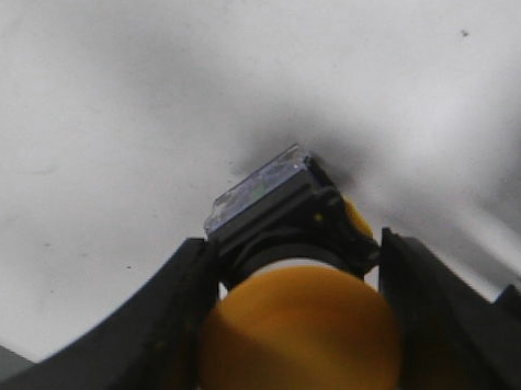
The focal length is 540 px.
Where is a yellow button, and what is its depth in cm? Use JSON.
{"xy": [299, 353], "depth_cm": 9.6}
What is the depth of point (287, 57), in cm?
16.4
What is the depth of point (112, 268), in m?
0.178
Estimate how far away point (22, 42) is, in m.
0.155
